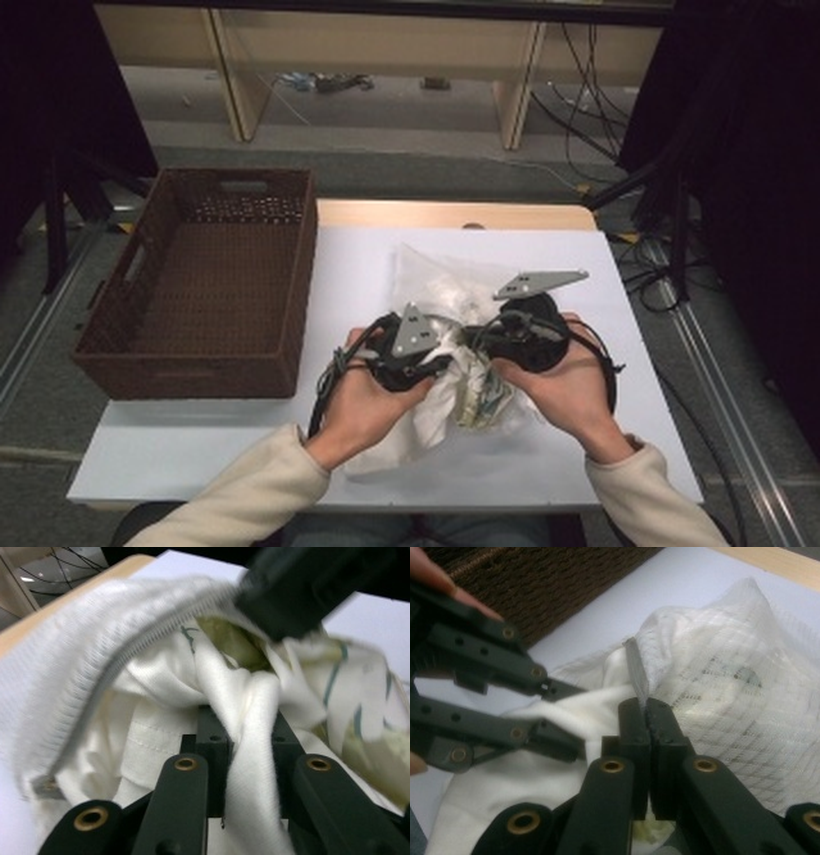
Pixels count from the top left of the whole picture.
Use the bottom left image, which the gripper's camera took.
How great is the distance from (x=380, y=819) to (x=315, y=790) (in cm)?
1.2

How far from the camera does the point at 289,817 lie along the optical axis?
0.232 ft

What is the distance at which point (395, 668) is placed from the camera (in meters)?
0.28

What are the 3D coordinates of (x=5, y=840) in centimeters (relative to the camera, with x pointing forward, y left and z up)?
(21.0, 14.9, -10.4)

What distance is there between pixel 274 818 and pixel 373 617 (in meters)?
0.35

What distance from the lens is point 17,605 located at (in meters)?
1.56

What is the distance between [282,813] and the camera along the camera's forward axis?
71 millimetres

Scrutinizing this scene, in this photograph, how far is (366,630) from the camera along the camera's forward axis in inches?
12.47

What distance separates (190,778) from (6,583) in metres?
1.81

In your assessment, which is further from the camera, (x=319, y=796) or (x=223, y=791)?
(x=223, y=791)

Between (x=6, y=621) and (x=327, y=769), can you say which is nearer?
(x=327, y=769)

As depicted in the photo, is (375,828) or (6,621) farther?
(6,621)

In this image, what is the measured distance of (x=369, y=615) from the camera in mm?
334

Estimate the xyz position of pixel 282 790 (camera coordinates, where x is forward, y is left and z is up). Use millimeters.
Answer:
(74, -21, -24)

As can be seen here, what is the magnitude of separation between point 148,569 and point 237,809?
1.567 ft

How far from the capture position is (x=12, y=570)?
137.6cm

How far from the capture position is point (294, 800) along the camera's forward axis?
0.226 ft

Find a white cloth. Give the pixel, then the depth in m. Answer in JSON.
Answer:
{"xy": [249, 759], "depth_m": 0.075}
